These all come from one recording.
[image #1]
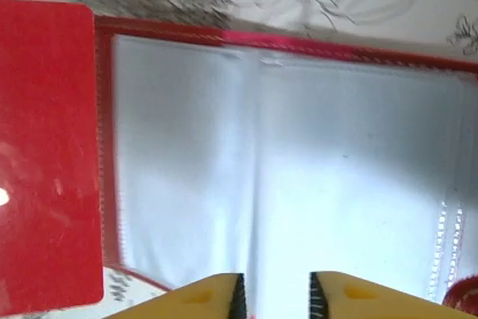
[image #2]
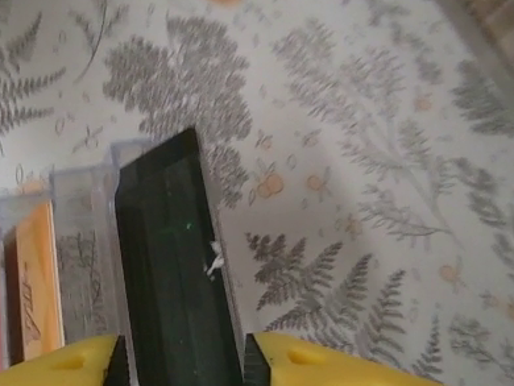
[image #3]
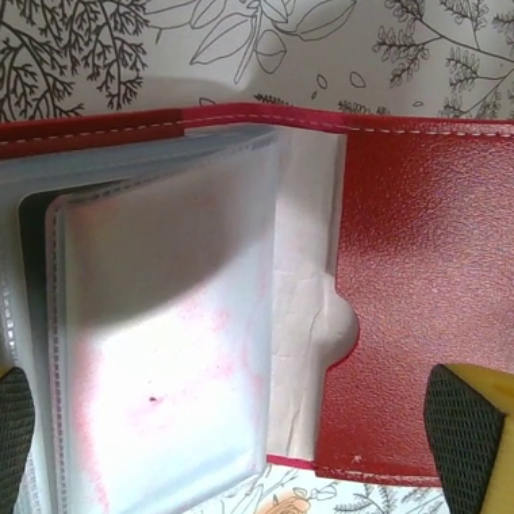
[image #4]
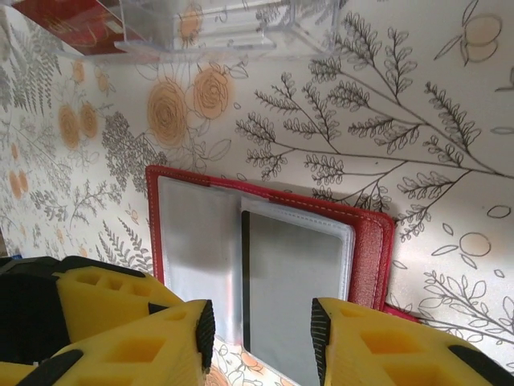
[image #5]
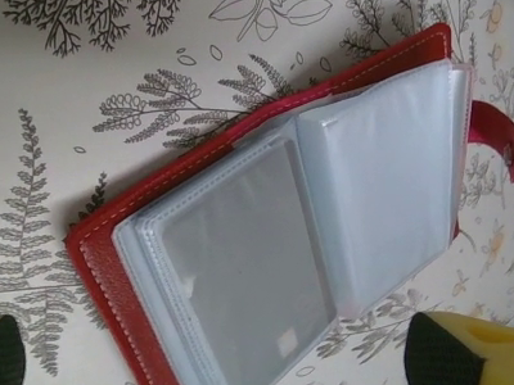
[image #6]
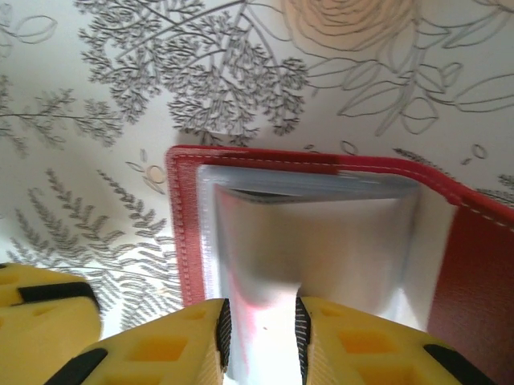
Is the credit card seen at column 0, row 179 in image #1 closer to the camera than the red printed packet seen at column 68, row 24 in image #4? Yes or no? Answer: yes
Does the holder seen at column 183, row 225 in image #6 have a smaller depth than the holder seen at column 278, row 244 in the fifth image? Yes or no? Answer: yes
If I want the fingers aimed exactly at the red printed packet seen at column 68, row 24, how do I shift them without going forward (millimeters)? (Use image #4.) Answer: left by 112, up by 84
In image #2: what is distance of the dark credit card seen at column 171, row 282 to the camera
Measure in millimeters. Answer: 164
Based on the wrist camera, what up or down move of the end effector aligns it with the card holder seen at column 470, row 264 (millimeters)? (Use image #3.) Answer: up by 5
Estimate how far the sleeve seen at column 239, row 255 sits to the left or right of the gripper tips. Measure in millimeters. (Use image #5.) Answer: right by 9
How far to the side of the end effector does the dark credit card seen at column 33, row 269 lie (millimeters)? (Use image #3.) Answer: left by 34
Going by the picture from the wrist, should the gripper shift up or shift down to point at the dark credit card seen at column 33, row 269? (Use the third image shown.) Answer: up
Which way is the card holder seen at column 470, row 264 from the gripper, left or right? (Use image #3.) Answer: right
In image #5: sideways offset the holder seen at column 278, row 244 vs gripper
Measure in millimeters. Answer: right by 23
